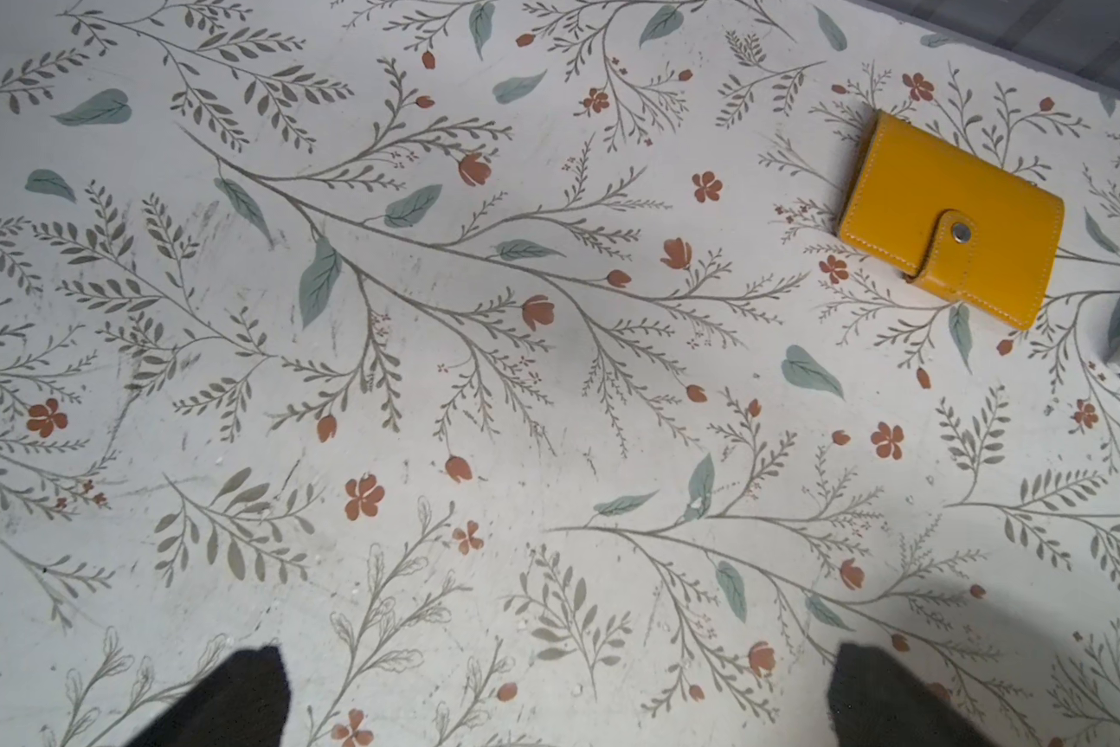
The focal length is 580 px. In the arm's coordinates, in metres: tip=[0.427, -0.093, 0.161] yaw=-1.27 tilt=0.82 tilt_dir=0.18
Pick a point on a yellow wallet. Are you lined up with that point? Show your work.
Yellow wallet: at (941, 211)
Spot straight below the gripper: (501, 610)
Gap right in the image ≈ 0.211 m
Gap up in the image ≈ 0.170 m
Image right, in the arm's axes = (cos(yaw), sin(yaw)) = (cos(-1.27), sin(-1.27)) = (0.296, -0.955)
Image up, in the arm's axes = (-sin(yaw), cos(yaw)) = (0.955, 0.296)
Move = gap right · image right + gap up · image up = 0.211 · (0.296, -0.955) + 0.170 · (0.955, 0.296) = (0.225, -0.151) m
Target = tip + move = (0.427, -0.093) + (0.225, -0.151) = (0.652, -0.244) m
Distance to move = √(0.225² + (-0.151)²) = 0.271 m
Lined up (within 0.02 m)? 0.271 ≥ 0.02, so no
